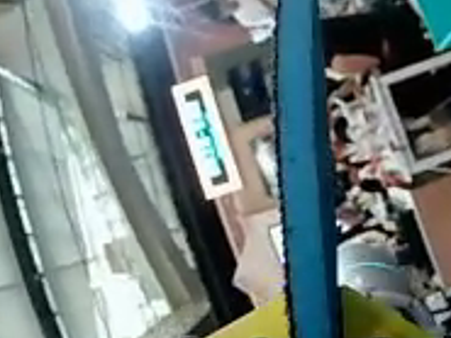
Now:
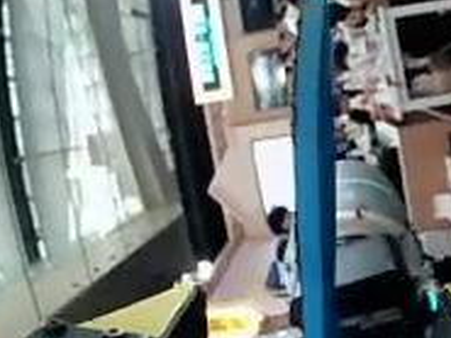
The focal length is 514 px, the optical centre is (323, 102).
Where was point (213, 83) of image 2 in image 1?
[220, 177]
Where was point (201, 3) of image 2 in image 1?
[195, 99]
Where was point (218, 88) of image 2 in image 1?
[226, 181]
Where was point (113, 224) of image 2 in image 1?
[143, 329]
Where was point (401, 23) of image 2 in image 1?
[394, 88]
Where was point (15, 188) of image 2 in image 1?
[39, 305]
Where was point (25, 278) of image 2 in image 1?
out of view
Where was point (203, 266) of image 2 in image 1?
out of view
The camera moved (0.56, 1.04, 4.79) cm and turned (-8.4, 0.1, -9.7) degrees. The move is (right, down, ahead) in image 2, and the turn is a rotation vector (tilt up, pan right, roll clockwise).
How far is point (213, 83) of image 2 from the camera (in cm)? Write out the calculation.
Match in image 1: (220, 177)
Lens distortion: small
With the camera's turn undone = (220, 177) rotated by (8.4, -0.1, 9.7) degrees = (215, 83)
Shift in x = 215 - 213 = 2 px, too small to triangulate
Depth by eye ≈ 739.7 cm
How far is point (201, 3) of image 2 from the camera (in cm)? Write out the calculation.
Match in image 1: (195, 99)
Lens distortion: too large to triangulate
Depth by eye ≈ 721.5 cm
